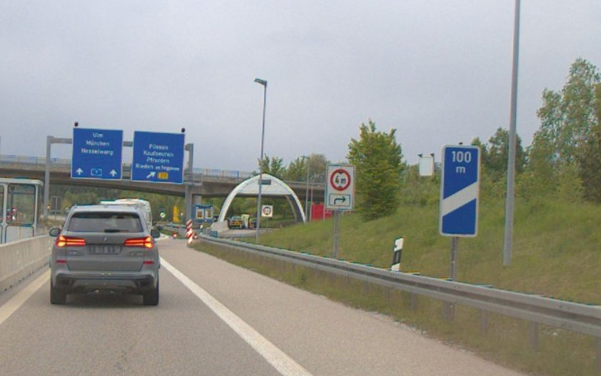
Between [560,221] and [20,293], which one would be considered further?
[560,221]

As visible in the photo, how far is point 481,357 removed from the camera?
45.7 feet

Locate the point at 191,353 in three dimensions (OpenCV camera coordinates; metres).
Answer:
(-1.26, 1.83, 13.41)

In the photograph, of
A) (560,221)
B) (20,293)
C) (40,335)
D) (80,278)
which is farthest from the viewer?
(560,221)

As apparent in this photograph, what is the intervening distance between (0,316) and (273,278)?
557 inches

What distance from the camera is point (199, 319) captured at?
18.3 m

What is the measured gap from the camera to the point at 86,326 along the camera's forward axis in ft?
53.9

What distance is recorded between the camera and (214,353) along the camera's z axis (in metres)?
13.5

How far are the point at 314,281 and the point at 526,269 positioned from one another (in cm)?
501

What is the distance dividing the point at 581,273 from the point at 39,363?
51.2 feet

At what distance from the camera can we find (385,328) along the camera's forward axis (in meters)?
17.4

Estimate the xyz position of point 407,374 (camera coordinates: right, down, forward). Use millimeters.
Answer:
(1101, 1837, 12263)

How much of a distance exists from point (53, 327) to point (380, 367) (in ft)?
18.3

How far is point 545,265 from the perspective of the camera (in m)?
27.5

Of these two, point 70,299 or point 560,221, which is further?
point 560,221

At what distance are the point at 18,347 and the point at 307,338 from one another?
156 inches

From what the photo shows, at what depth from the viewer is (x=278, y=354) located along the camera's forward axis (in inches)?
539

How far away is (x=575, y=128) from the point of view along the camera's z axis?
6322 centimetres

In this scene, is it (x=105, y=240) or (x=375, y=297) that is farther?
(x=375, y=297)

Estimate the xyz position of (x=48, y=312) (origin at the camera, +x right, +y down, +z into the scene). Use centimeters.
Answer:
(-413, 195, 1882)

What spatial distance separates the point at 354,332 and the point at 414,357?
3059 mm

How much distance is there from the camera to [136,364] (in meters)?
12.3

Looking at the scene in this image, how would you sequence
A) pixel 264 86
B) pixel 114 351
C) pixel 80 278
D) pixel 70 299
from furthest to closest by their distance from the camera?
pixel 264 86
pixel 70 299
pixel 80 278
pixel 114 351
